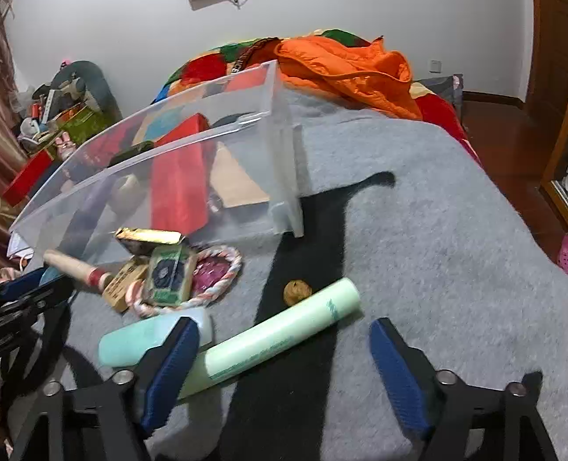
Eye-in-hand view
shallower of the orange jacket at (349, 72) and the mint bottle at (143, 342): the mint bottle
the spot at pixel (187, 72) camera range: 71.9 cm
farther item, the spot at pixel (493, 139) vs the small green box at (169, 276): the spot at pixel (493, 139)
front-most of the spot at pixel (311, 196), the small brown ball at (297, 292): the small brown ball at (297, 292)
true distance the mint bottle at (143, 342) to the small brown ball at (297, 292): 8.3 cm
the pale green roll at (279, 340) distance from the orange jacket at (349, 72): 43.3 cm
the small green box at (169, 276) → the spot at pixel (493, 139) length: 183.4 cm
